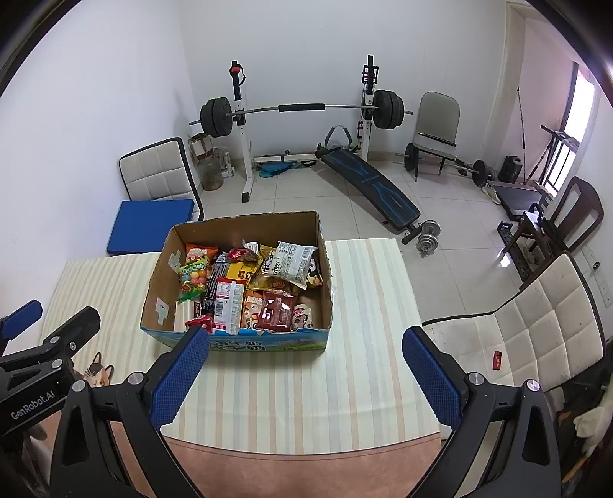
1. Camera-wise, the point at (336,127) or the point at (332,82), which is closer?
Looks like the point at (332,82).
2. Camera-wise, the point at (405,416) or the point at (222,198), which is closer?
Looks like the point at (405,416).
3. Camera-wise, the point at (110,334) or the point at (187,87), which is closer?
Looks like the point at (110,334).
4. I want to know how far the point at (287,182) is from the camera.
About 214 centimeters.
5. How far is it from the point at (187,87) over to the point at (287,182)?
I'd say 132 centimeters.
